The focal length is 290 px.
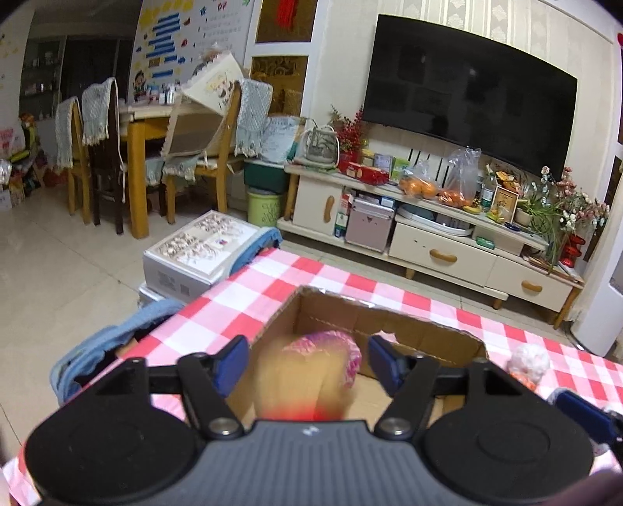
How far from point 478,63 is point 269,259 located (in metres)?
1.456

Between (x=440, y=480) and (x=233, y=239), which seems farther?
(x=233, y=239)

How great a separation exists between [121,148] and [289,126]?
97.0 cm

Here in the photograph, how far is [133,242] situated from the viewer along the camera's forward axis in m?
1.385

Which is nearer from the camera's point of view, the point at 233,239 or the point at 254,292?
the point at 254,292

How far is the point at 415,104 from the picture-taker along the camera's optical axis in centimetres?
123.0

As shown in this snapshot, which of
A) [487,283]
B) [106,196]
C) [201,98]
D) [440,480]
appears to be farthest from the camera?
[106,196]

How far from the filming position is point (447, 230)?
1.236 metres

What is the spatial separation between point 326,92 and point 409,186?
0.754 m

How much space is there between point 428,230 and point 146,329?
1.218m

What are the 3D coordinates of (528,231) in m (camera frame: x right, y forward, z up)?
(1.094, 1.140, 0.205)

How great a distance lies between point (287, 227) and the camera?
1532 millimetres

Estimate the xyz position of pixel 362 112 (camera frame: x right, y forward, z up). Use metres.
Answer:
(0.277, 1.356, 0.848)

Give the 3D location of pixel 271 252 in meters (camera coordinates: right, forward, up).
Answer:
(-0.076, 0.564, 0.039)

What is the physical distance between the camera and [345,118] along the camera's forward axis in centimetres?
143.7

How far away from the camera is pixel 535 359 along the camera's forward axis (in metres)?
0.304

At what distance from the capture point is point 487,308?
1.267m

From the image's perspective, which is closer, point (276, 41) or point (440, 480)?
point (440, 480)

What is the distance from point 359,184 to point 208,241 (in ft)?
3.005

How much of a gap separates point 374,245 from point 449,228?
14.76 inches

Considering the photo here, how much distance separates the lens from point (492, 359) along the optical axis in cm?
36.5

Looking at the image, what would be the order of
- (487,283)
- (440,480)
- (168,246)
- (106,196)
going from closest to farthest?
(440,480) → (168,246) → (487,283) → (106,196)

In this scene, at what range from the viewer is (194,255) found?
1.671 feet
